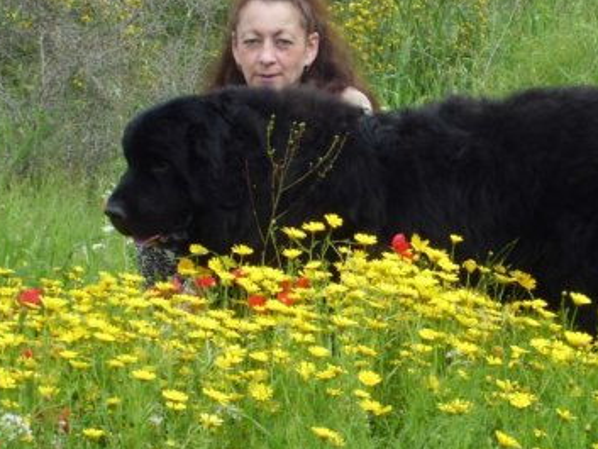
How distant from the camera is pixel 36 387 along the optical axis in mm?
6053

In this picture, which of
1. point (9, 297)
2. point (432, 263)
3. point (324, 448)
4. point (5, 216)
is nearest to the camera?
point (324, 448)

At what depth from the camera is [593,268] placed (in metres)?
8.94

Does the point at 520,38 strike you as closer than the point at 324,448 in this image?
No

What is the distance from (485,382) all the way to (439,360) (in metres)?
0.28

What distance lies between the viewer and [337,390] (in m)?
6.02

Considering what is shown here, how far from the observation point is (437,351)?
709 centimetres

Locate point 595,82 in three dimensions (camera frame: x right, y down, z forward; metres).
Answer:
(2.20, -1.05, 19.30)

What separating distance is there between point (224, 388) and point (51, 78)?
35.5 feet

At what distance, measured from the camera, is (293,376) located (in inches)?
251

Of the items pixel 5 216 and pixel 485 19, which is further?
pixel 485 19

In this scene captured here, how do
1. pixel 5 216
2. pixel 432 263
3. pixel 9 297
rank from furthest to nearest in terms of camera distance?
1. pixel 5 216
2. pixel 432 263
3. pixel 9 297

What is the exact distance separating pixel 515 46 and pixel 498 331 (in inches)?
516

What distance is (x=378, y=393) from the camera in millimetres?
6727

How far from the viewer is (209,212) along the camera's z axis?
979cm

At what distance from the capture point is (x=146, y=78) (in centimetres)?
1697

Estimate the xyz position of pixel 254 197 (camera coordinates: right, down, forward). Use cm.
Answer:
(-16, -10, 962)

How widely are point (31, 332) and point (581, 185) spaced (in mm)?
2680

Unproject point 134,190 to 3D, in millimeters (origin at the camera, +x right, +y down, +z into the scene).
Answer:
(-613, -126, 9765)

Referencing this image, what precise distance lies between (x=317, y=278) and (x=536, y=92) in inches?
85.5

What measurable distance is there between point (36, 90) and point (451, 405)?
1113cm

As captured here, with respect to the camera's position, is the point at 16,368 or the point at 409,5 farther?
the point at 409,5

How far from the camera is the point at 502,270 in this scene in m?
8.80
